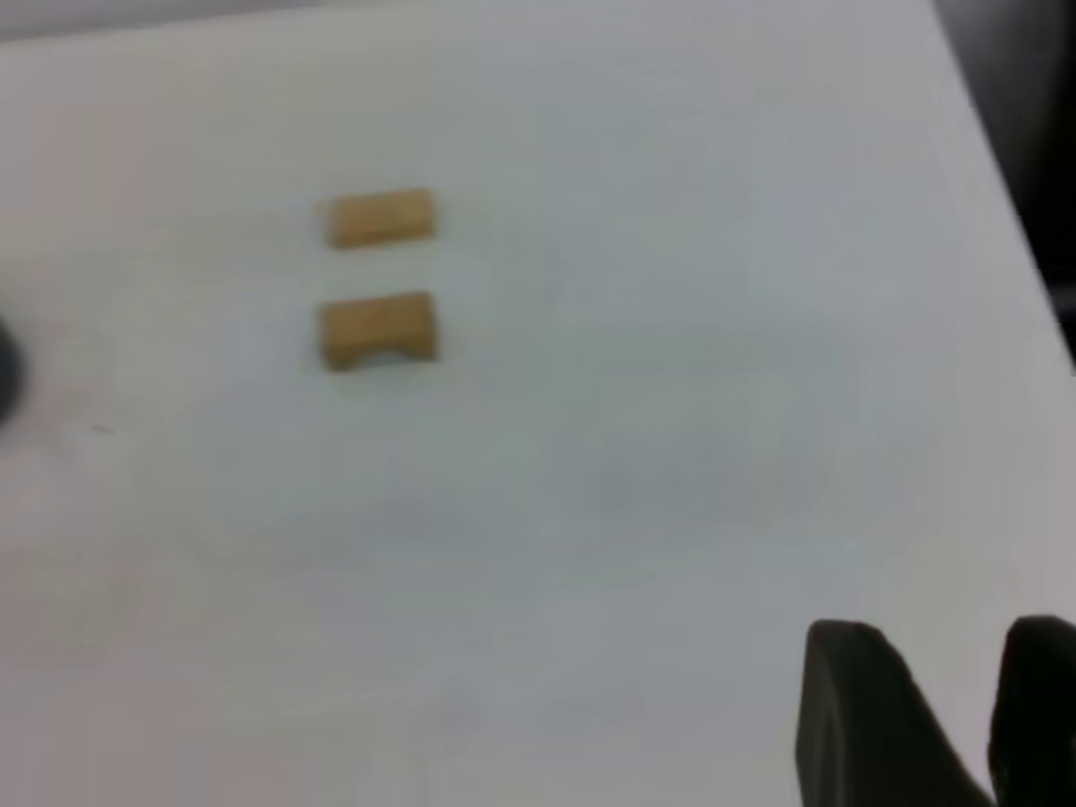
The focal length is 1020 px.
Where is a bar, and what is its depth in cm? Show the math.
Position in the image: (379, 217)
Opposite edges: (328, 225), (433, 212)
Size in the image = √((433 − 328)² + (225 − 212)²) = 106 px
True size ≈ 5.4 cm
Distance = focal length × true size / size in the image = 1020 × 5.4 / 106 = 52.0 cm
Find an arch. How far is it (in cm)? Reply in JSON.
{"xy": [379, 330], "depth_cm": 47.1}
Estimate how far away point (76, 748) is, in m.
0.40
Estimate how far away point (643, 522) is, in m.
0.43
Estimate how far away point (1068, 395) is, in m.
0.46
